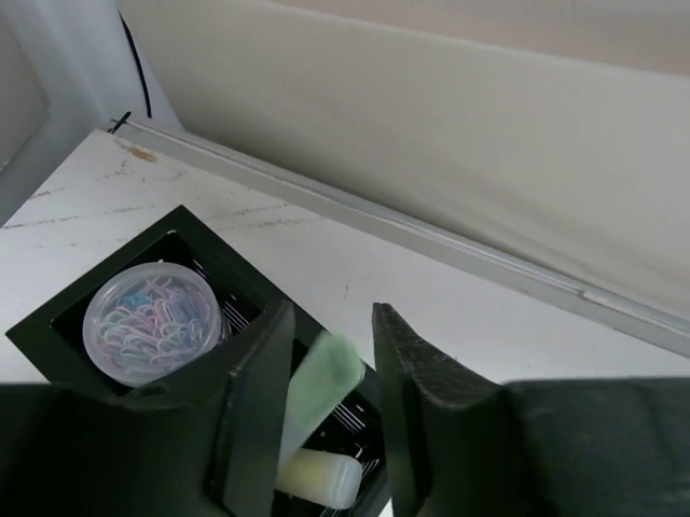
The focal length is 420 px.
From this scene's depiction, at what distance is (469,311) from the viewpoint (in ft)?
1.285

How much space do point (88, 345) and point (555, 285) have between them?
40.9 centimetres

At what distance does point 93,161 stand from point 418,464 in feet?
1.453

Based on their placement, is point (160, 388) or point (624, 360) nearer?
point (160, 388)

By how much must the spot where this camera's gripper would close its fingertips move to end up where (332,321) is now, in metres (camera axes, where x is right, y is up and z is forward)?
(-0.007, -0.033, 0.216)

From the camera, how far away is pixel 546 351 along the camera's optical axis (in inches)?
15.16

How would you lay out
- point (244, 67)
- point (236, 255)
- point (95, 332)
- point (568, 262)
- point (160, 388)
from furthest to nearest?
point (568, 262)
point (244, 67)
point (236, 255)
point (95, 332)
point (160, 388)

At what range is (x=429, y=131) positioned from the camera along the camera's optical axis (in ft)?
1.153

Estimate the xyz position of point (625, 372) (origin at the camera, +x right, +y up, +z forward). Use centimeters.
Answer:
(25.9, -10.0, 38.8)

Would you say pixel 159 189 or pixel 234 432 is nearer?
pixel 234 432

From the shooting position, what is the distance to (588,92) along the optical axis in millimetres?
267

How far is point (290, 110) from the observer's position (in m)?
0.403

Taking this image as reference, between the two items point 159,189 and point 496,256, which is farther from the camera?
point 496,256

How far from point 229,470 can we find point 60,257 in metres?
0.359

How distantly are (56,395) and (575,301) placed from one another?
464mm

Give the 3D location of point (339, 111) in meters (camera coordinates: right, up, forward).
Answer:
(-0.008, 0.137, 0.377)

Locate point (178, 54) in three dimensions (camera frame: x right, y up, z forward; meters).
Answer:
(-0.166, 0.206, 0.409)

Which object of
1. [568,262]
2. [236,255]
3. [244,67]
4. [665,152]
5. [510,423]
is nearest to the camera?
[510,423]

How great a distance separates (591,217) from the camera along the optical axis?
1.171ft

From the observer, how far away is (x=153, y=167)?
1.340 ft

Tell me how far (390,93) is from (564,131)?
13.2 cm

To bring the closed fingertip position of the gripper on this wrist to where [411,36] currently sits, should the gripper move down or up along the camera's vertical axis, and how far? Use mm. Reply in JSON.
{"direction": "up", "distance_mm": 173}

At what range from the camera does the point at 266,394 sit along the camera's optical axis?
0.106 meters

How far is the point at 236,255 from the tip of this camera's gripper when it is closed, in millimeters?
106

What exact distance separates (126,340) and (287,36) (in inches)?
10.38

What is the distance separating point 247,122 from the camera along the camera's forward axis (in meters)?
0.449

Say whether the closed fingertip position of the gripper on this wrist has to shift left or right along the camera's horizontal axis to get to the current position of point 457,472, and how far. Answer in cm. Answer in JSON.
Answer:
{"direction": "right", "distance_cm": 1.9}
